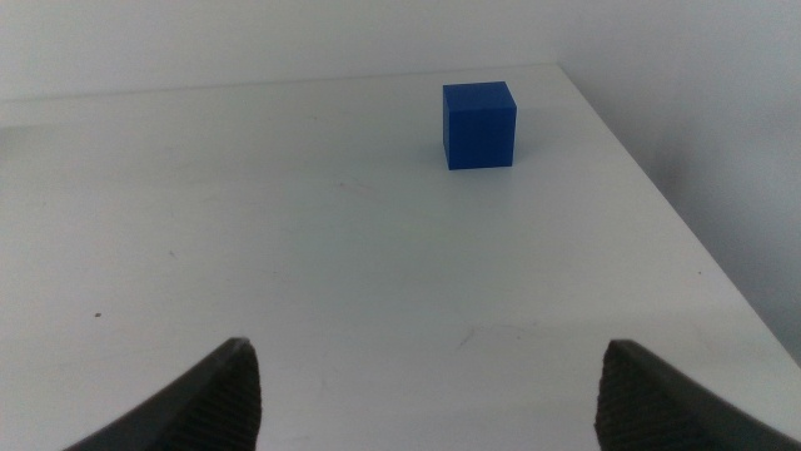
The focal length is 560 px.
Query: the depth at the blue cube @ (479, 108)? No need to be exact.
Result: 42 centimeters
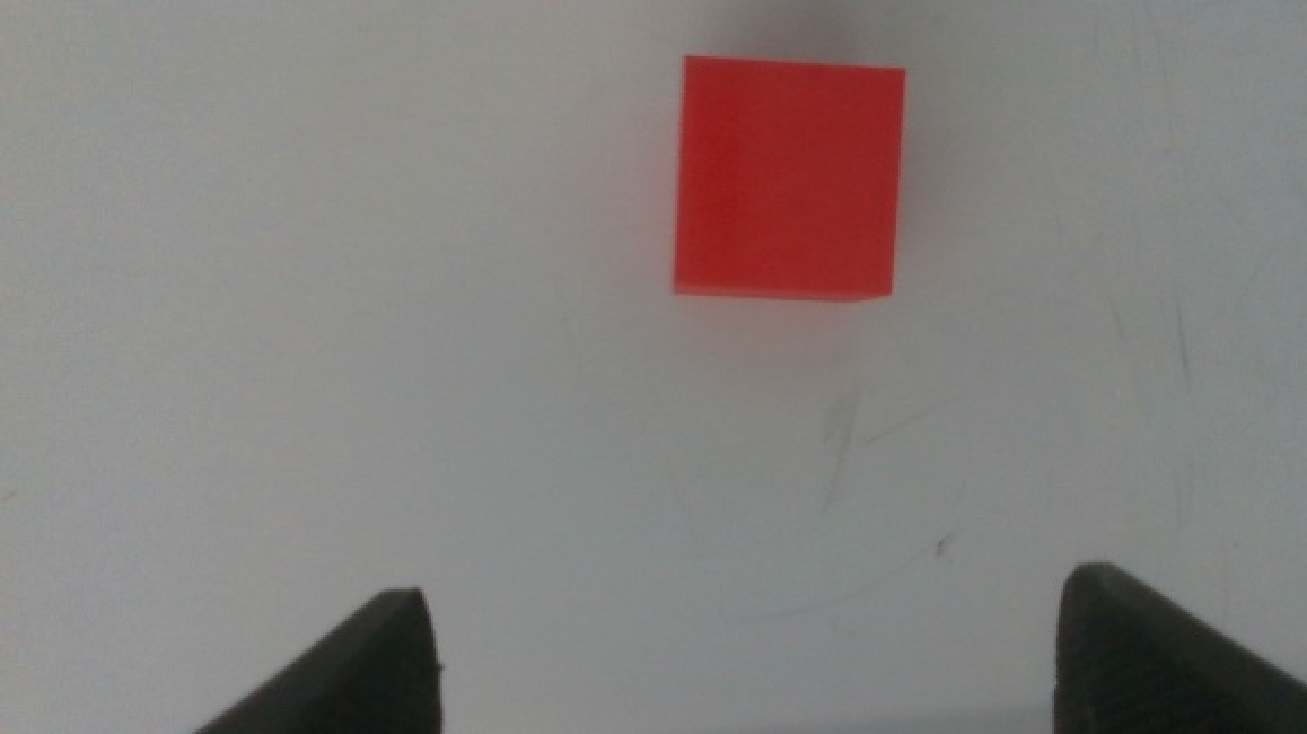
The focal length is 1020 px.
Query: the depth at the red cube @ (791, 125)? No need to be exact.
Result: 22 centimeters
